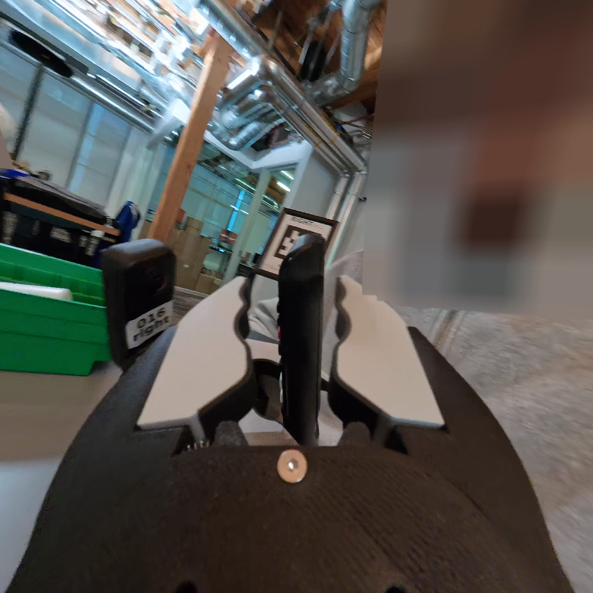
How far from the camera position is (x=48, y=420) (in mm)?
251

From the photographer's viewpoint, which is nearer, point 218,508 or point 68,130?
point 218,508

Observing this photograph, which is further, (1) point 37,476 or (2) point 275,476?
(1) point 37,476

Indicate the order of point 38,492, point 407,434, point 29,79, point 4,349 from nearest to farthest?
point 407,434 < point 38,492 < point 4,349 < point 29,79

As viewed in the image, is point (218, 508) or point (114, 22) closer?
point (218, 508)

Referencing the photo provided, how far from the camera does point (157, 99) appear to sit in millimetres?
4118

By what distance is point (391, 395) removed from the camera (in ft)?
0.222

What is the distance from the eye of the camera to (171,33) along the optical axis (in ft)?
9.559

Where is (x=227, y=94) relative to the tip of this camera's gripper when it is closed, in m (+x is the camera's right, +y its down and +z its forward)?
(-0.721, -2.110, 2.472)

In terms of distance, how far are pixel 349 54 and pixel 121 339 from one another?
264.2 cm

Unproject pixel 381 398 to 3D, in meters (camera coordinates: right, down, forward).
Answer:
(0.023, 0.027, 0.067)

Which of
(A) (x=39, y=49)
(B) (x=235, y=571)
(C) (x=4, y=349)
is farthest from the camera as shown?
(A) (x=39, y=49)

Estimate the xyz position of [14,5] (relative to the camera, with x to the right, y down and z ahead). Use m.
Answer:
(-3.435, -3.544, 3.026)

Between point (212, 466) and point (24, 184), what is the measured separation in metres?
1.821

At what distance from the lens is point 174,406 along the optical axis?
6.5cm

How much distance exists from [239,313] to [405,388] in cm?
6.3

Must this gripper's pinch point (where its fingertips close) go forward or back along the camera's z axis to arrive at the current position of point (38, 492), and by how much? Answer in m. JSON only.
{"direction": "forward", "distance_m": 0.048}

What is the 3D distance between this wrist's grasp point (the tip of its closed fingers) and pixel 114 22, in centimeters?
492.9

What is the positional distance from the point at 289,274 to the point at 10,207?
181.4 centimetres

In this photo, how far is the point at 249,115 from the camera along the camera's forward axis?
9.950ft

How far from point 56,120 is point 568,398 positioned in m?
7.380

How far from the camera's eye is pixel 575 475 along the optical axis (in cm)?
18.8

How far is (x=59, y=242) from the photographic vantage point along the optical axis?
65.32 inches

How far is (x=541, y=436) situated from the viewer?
8.07 inches

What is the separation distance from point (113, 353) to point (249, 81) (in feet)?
9.604

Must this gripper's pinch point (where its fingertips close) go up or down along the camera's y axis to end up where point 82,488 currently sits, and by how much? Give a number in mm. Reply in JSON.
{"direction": "down", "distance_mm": 48}

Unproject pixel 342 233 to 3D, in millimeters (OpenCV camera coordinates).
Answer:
(590, -810, 3221)
